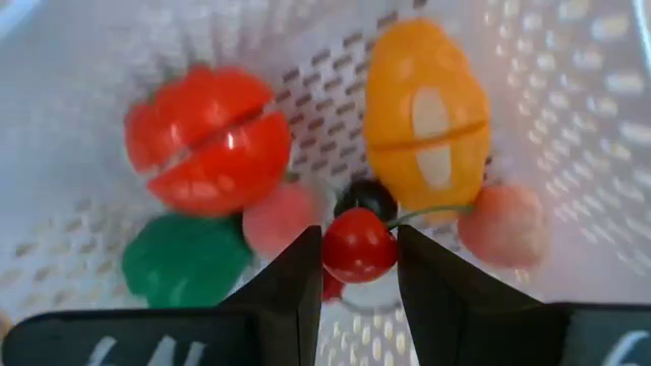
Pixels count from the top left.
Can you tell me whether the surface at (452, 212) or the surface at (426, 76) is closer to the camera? surface at (426, 76)
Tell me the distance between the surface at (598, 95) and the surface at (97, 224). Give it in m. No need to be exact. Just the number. 0.18
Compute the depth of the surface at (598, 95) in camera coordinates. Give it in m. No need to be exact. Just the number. 0.07
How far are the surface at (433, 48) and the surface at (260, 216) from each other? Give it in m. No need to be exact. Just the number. 0.09
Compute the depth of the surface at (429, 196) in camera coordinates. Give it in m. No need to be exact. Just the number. 0.11
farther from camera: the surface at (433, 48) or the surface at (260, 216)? surface at (260, 216)
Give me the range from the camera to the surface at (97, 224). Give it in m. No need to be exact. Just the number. 0.15
